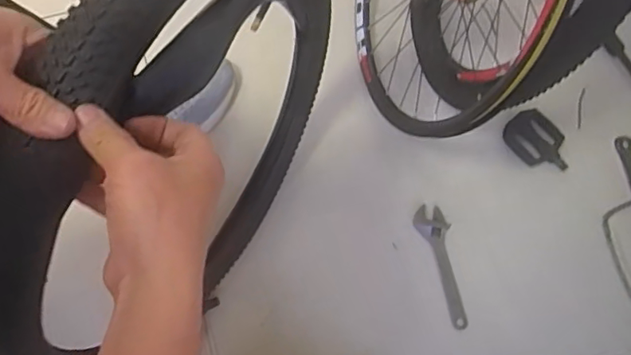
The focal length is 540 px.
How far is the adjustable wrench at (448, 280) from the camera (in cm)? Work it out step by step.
Edges: (421, 205), (467, 324)
Real size across the view: about 19.5 cm
Size in the image = sqrt((467 - 421)^2 + (324 - 205)^2) = 128 px
Distance = focal length * real size / size in the image = 540 * 19.5 / 128 = 82.3 cm
